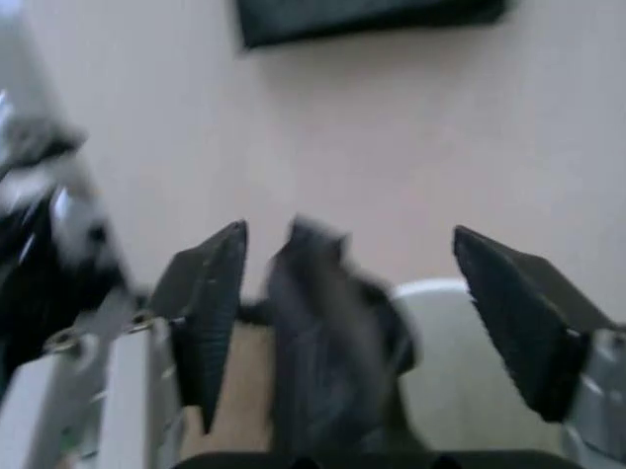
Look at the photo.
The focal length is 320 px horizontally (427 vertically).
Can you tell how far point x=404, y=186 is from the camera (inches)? Around 18.1 inches.
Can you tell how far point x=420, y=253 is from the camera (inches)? Around 19.5 inches.
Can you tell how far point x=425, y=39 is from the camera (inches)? Around 14.8 inches.
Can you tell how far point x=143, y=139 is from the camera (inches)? Around 22.0 inches.
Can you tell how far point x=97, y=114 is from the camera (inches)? Around 22.3 inches.
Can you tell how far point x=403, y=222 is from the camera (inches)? Around 19.0 inches.
